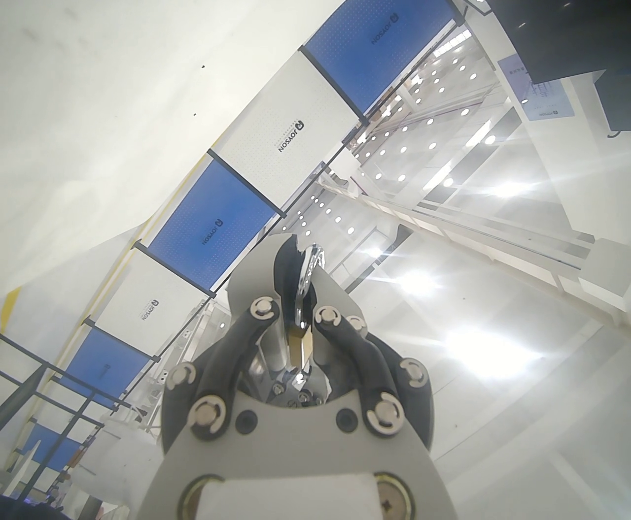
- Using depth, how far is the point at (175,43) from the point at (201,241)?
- 3221 millimeters
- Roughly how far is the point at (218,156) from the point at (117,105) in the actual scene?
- 2914 millimeters
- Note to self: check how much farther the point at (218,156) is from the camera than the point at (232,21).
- 2517 millimeters
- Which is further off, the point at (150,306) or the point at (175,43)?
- The point at (150,306)
